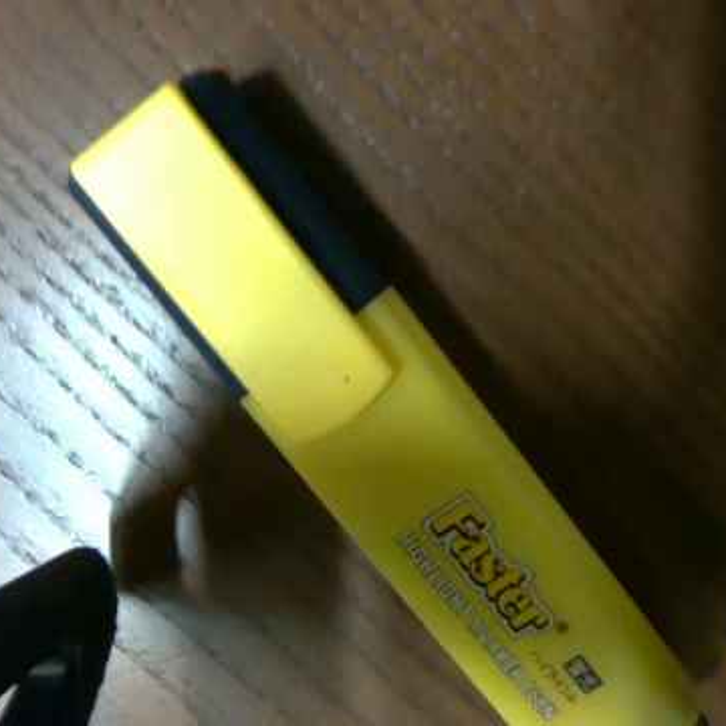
Input: To get my fingers lined up with the yellow highlighter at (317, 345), which way and how far do I move sideways in cm?
Output: 1.2 centimeters to the left.
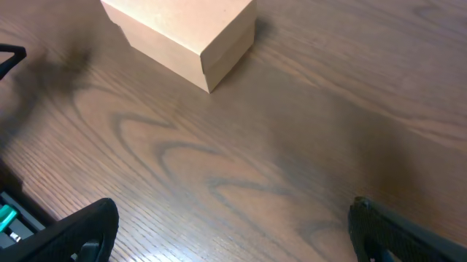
Input: To get my fingers lined up with the box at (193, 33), which way and how far do I move sideways?
A) 5.2 centimeters to the right
B) 5.2 centimeters to the left
Output: B
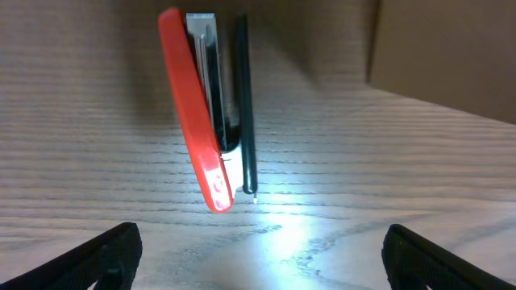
Input: To get my fingers lined up with the red stapler, which way and how far do I move sideways in cm?
Output: 2.0 centimeters to the left.
